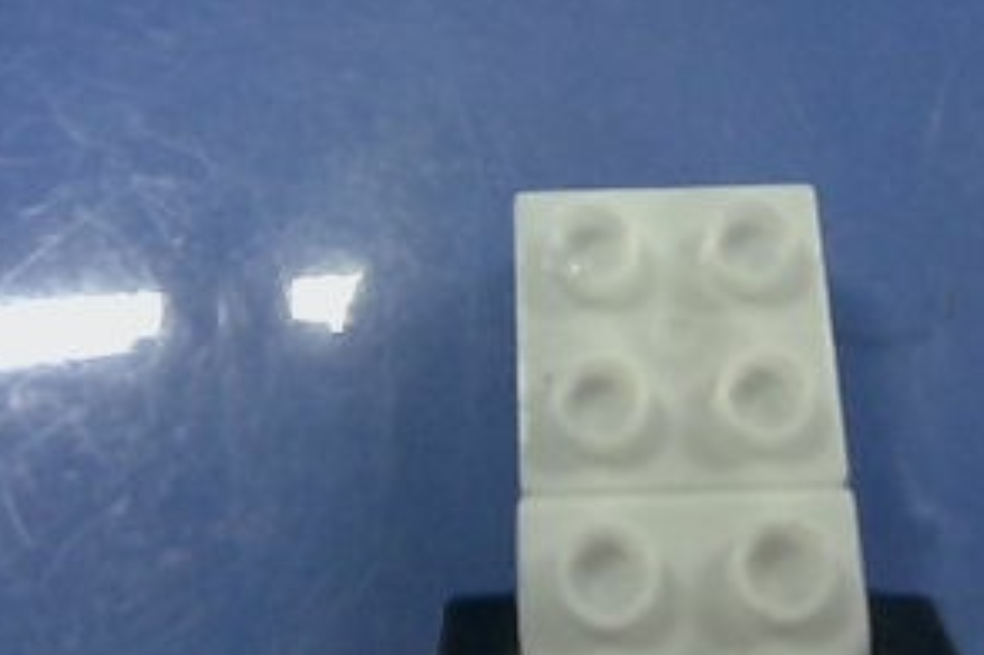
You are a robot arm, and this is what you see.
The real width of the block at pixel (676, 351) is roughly 3.2 cm.
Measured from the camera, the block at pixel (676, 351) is 15.7 cm away.
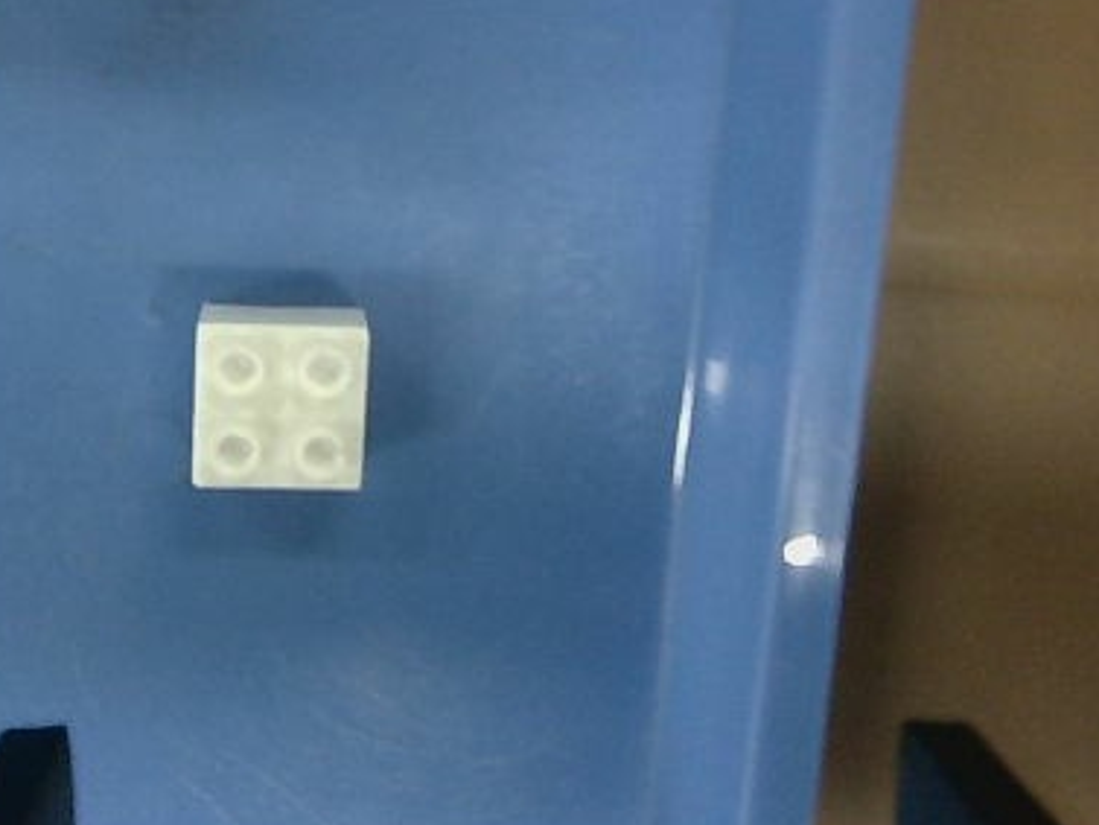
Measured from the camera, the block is 25.3 cm away.
